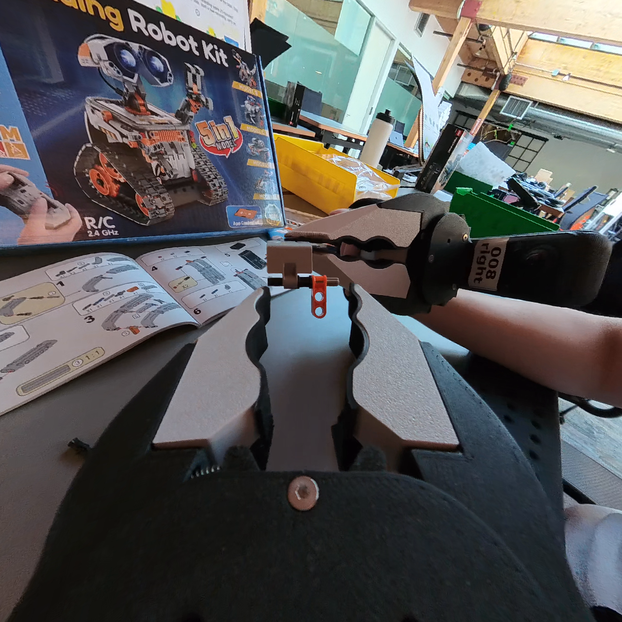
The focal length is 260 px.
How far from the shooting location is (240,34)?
434mm

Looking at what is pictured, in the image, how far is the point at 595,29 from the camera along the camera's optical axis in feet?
12.017

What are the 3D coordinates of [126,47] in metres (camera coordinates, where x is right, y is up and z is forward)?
(-0.178, 0.254, 0.252)

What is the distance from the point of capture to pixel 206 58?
30.3 centimetres

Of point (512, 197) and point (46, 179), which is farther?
point (512, 197)

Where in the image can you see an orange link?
(318, 296)

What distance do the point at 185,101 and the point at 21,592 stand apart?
1.297 feet

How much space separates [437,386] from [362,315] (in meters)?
0.040

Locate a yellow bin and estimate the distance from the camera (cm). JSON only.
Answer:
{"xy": [319, 178], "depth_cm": 58.7}

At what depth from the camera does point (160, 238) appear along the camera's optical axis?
0.297 m

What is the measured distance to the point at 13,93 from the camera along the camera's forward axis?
0.206 metres

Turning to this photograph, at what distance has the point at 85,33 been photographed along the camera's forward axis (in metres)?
0.232

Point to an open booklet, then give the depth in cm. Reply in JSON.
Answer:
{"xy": [101, 309], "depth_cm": 21.2}

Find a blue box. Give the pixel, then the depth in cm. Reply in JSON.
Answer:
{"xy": [134, 134], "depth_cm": 26.1}

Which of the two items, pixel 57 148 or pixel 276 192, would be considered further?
pixel 276 192

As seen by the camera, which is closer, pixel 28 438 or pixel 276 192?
pixel 28 438

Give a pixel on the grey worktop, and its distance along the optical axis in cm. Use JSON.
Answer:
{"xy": [303, 370], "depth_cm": 24.5}

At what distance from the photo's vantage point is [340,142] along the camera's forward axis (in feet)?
8.606

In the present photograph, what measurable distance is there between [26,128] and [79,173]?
0.041 m

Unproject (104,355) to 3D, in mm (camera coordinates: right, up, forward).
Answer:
(-149, -32, 188)

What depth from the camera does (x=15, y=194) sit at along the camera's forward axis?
21.0 cm

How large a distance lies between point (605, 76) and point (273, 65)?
234.74 inches
